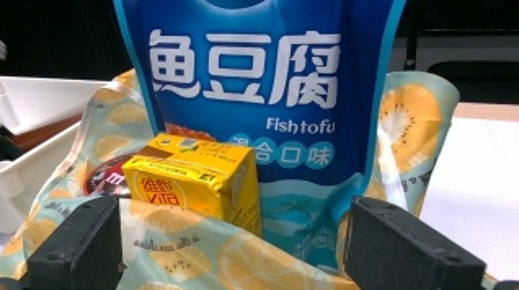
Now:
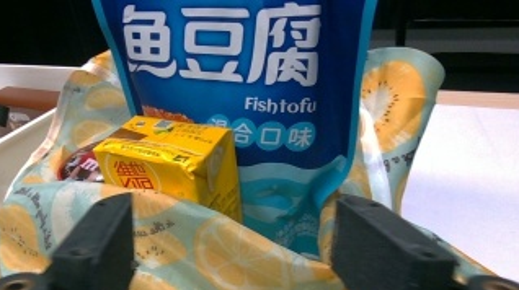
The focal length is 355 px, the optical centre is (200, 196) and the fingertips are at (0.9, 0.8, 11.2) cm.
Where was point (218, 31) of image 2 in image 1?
[241, 56]
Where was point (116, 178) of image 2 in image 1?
[143, 194]
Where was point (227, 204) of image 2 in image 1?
[248, 219]
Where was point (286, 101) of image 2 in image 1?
[306, 122]
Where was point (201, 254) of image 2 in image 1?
[225, 268]
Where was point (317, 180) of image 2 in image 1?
[335, 196]
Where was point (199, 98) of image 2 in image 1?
[222, 118]
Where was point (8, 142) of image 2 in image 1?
[35, 156]
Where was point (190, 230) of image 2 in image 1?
[215, 245]
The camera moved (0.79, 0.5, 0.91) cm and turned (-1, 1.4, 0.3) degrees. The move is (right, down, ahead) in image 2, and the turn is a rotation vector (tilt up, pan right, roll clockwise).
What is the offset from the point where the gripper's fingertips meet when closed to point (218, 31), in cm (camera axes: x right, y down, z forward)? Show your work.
In image 1: (241, 56)
Lens distortion: small
With the camera's turn undone = (241, 56) rotated by (1, -1.4, -0.3) degrees = (232, 49)
Shift in y = 49 - 31 = 18 px
Pixels from centre = 49 - 196 = -147 px
Depth = (focal length × move down - pixels from centre × move ahead) / shift = (355 × 0.5 - (-147) × 0.91) / 18 = (177.5 - (-133.77)) / 18 = 311.27 / 18 = 17.3 cm
Right of the camera = (x - centre x) × depth / focal length = (218 - 200) × 17.3 / 355 = 0.9 cm
Down from the camera = (y - centre y) × depth / focal length = (31 - 196) × 17.3 / 355 = -8.0 cm
From the fingertips = (right, down, depth) - fingertips = (0.9, -8.0, 17.3) - (0.9, 0.8, 11.2) = (0.0, -8.8, 6.1) cm
Would closing now pinch that exact spot? no
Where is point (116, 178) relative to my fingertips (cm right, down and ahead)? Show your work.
In image 1: (143, 194)
Lens distortion: small
With the camera's turn undone = (143, 194) rotated by (1, -1.4, -0.3) degrees = (134, 188)
Shift in x = 134 - 116 = 18 px
Pixels from centre = 134 - 200 = -66 px
Depth = (focal length × move right - pixels from centre × move ahead) / shift = (355 × 0.79 - (-66) × 0.91) / 18 = (280.45 - (-60.06)) / 18 = 340.51 / 18 = 18.9 cm
Right of the camera = (x - centre x) × depth / focal length = (116 - 200) × 18.9 / 355 = -4.5 cm
Down from the camera = (y - centre y) × depth / focal length = (178 - 196) × 18.9 / 355 = -1.0 cm
From the fingertips = (right, down, depth) - fingertips = (-4.5, -1.0, 18.9) - (0.9, 0.8, 11.2) = (-5.4, -1.8, 7.7) cm
Would closing now pinch that exact spot? no
